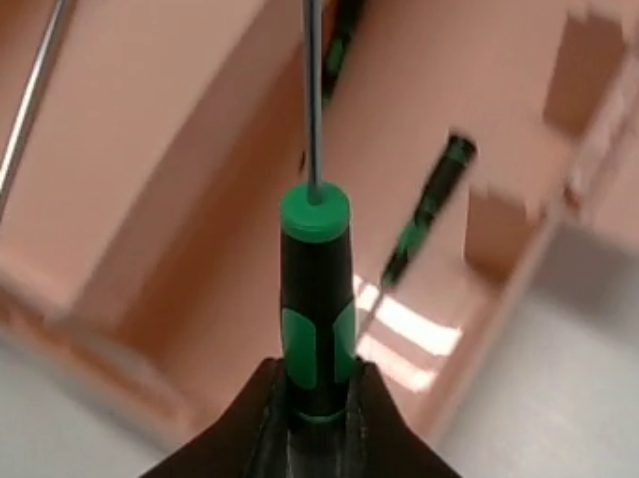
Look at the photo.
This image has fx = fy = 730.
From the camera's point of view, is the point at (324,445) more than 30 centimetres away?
no
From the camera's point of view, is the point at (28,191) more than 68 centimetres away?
no
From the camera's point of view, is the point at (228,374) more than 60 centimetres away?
no
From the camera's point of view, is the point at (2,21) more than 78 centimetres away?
no
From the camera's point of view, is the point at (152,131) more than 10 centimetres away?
yes
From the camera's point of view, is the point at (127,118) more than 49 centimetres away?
no
